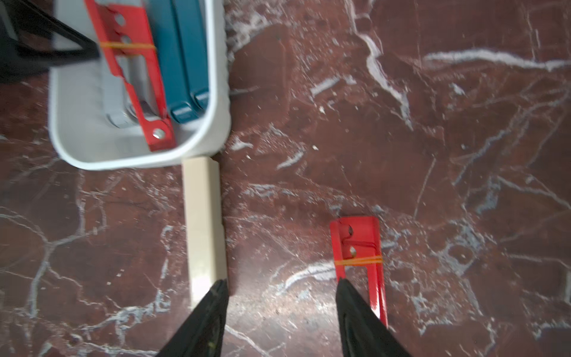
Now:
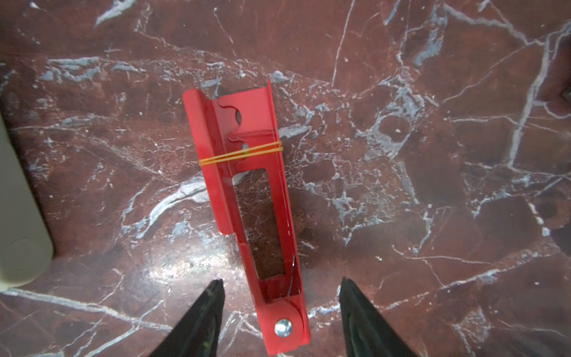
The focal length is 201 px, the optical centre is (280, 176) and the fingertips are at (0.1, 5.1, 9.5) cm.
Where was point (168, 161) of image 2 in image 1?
[302, 249]
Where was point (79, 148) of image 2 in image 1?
[254, 233]
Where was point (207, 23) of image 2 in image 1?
[337, 174]
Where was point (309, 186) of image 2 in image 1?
[394, 284]
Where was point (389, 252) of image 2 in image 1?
[457, 350]
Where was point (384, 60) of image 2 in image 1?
[452, 207]
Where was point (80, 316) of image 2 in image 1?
[232, 340]
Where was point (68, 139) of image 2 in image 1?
[250, 227]
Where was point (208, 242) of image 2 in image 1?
[320, 308]
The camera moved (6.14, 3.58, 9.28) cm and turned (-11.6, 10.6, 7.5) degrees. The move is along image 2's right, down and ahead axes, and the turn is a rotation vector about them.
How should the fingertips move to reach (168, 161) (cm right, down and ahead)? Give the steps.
Match in image 1: (302, 249)
Lens distortion: small
Corrected for the turn = (302, 249) rotated by (11.6, -10.6, -7.5) degrees = (271, 204)
Parallax in x = 271 - 168 = 103 px
Pixels from centre = 271 - 280 = -9 px
Depth = (focal length * move right - pixels from centre * move ahead) / parallax = (201 * 6.14 - (-9) * 9.28) / 103 = (1234.14 - (-83.52)) / 103 = 1317.66 / 103 = 12.8 cm
Right of the camera = (x - centre x) * depth / focal length = (168 - 280) * 12.8 / 201 = -7.1 cm
Down from the camera = (y - centre y) * depth / focal length = (161 - 176) * 12.8 / 201 = -1.0 cm
Offset = (right, down, depth) - fingertips = (-7.1, -1.0, 12.8) - (0.1, 5.1, 9.5) = (-7.2, -6.1, 3.3) cm
Between the fingers? no
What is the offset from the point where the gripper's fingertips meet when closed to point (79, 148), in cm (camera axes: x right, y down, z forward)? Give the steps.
Match in image 1: (254, 233)
Lens distortion: small
Corrected for the turn = (254, 233) rotated by (11.6, -10.6, -7.5) degrees = (222, 198)
Parallax in x = 222 - 79 = 143 px
Pixels from centre = 222 - 280 = -58 px
Depth = (focal length * move right - pixels from centre * move ahead) / parallax = (201 * 6.14 - (-58) * 9.28) / 143 = (1234.14 - (-538.24)) / 143 = 1772.38 / 143 = 12.4 cm
Right of the camera ≈ -12.5 cm
Down from the camera ≈ -1.6 cm
Offset = (right, down, depth) - fingertips = (-12.5, -1.6, 12.4) - (0.1, 5.1, 9.5) = (-12.6, -6.7, 2.9) cm
Between the fingers? no
